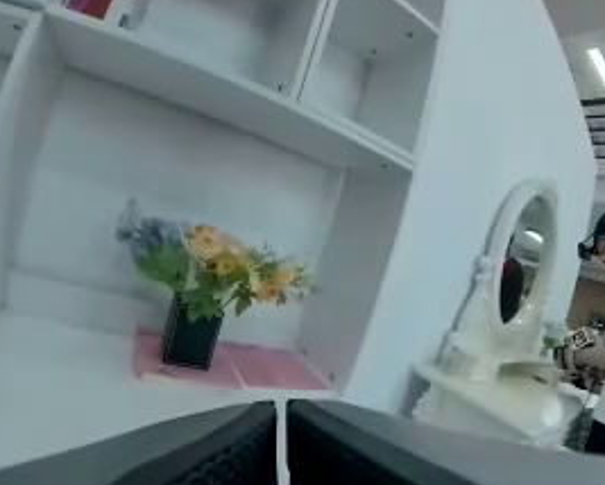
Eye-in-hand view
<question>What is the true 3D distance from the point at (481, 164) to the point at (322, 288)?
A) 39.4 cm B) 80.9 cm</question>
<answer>B)</answer>
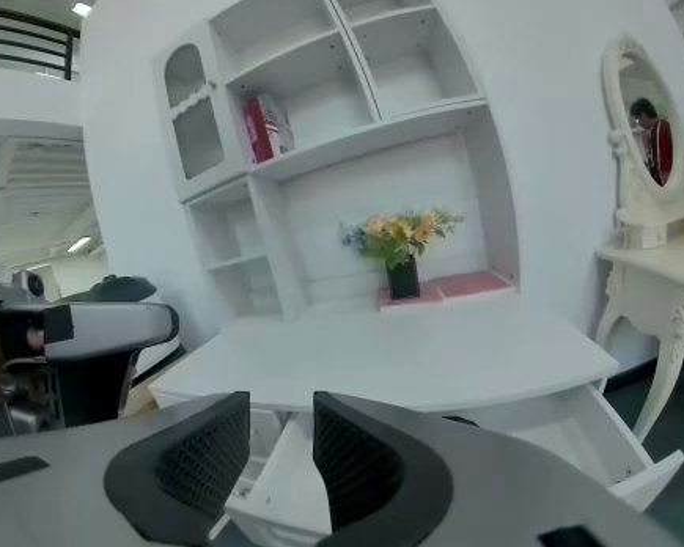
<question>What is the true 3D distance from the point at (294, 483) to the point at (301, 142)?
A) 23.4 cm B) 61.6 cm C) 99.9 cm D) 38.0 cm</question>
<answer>C)</answer>
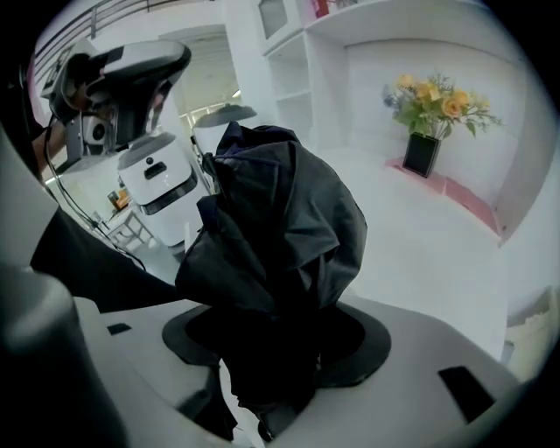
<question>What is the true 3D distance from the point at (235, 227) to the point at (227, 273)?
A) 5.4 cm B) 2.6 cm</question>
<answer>B)</answer>
